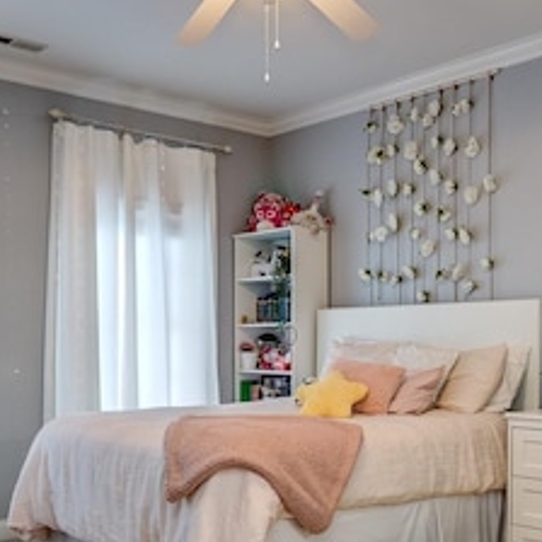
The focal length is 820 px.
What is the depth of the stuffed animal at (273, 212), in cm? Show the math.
Opposite edges: (250, 210), (300, 210)
Physical size ≈ 33.1 cm
Apparent size = 300 − 250 = 50 px
Distance from the camera = focal length × physical size / apparent size = 820 × 33.1 / 50 = 542.8 cm
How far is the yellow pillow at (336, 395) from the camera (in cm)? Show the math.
Opposite edges: (297, 395), (366, 394)
Physical size ≈ 33.1 cm
Apparent size = √((366 − 297)² + (395 − 394)²) = 69 px
Distance from the camera = focal length × physical size / apparent size = 820 × 33.1 / 69 = 393.4 cm
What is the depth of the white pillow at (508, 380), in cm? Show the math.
Opposite edges: (519, 345), (498, 412)
Physical size ≈ 35.7 cm
Apparent size = √((519 − 498)² + (412 − 345)²) = 70 px
Distance from the camera = focal length × physical size / apparent size = 820 × 35.7 / 70 = 418.2 cm
